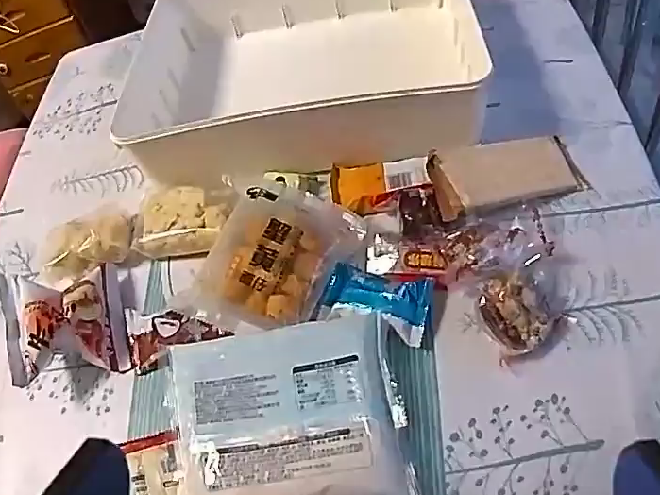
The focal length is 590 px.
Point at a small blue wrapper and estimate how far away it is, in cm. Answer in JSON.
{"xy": [378, 298], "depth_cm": 41.1}
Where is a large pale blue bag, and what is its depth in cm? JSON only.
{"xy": [289, 422], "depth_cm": 35.9}
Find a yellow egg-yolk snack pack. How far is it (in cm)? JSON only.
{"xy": [270, 262], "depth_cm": 40.8}
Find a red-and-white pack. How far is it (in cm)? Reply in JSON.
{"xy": [61, 329], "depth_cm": 39.4}
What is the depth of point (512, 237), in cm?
41.9
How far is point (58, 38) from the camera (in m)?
1.274
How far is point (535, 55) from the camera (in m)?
0.545
